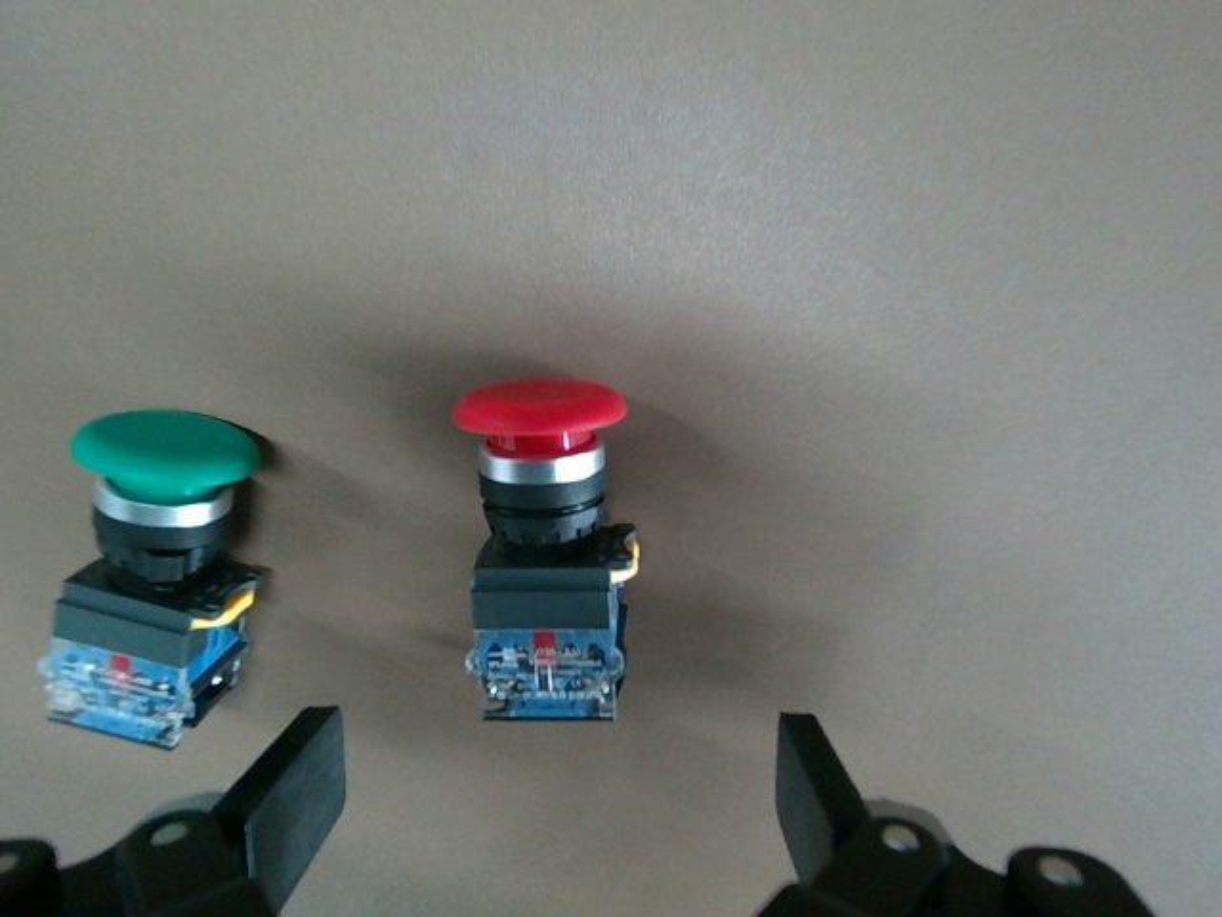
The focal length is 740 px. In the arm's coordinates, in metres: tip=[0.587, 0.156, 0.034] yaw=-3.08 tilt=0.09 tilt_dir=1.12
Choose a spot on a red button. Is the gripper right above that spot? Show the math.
Red button: pixel (541, 553)
Spot straight below the gripper: (572, 701)
Gap right in the image ≈ -0.007 m
Gap up in the image ≈ 0.036 m
Image right, in the arm's axes = (cos(yaw), sin(yaw)) = (cos(-3.08), sin(-3.08)) = (-0.998, -0.062)
Image up, in the arm's axes = (-sin(yaw), cos(yaw)) = (0.062, -0.998)
Move = gap right × image right + gap up × image up = -0.007 × (-0.998, -0.062) + 0.036 × (0.062, -0.998) = (0.009, -0.035) m
New position = tip + move = (0.587, 0.156) + (0.009, -0.035) = (0.596, 0.121) m
Length of the move = √(0.009² + (-0.035)²) = 0.036 m
Lined up (within 0.02 m)? 0.036 ≥ 0.02, so no
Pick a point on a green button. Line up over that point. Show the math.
Green button: pixel (155, 574)
Spot straight below the gripper: (572, 701)
Gap right in the image ≈ -0.096 m
Gap up in the image ≈ 0.033 m
Image right, in the arm's axes = (cos(yaw), sin(yaw)) = (cos(-3.08), sin(-3.08)) = (-0.998, -0.062)
Image up, in the arm's axes = (-sin(yaw), cos(yaw)) = (0.062, -0.998)
Move = gap right × image right + gap up × image up = -0.096 × (-0.998, -0.062) + 0.033 × (0.062, -0.998) = (0.098, -0.027) m
New position = tip + move = (0.587, 0.156) + (0.098, -0.027) = (0.685, 0.129) m
Length of the move = √(0.098² + (-0.027)²) = 0.102 m
Lined up before the move (within 0.02 m)? 0.102 ≥ 0.02, so no
